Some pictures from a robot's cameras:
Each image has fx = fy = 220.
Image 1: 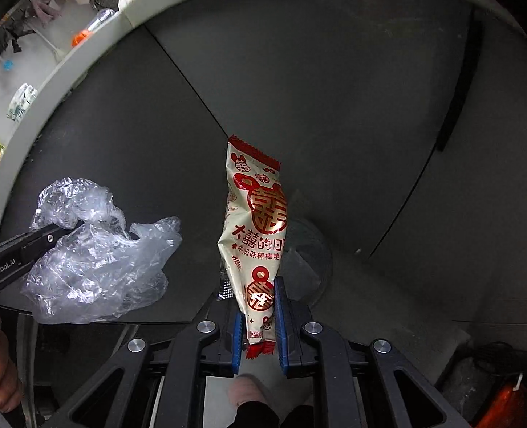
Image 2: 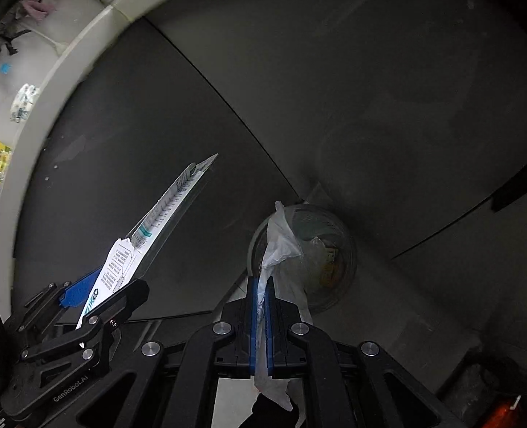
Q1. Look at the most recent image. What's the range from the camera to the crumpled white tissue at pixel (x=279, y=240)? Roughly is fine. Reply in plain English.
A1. Along the camera's viewing axis, the crumpled white tissue at pixel (x=279, y=240) is 13cm out.

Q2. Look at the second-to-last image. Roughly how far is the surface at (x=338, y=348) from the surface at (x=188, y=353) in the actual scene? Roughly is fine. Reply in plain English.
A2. The surface at (x=338, y=348) and the surface at (x=188, y=353) are 5cm apart.

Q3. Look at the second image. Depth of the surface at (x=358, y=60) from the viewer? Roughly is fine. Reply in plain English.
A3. The depth of the surface at (x=358, y=60) is 10cm.

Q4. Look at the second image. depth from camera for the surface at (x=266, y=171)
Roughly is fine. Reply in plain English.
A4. The distance from the camera to the surface at (x=266, y=171) is 53cm.

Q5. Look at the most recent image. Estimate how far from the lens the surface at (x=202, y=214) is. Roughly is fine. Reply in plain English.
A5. From the lens, the surface at (x=202, y=214) is about 44cm away.

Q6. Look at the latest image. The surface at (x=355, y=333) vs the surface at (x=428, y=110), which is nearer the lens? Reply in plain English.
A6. Weighing the surface at (x=355, y=333) against the surface at (x=428, y=110) for camera distance, the nearer is the surface at (x=428, y=110).

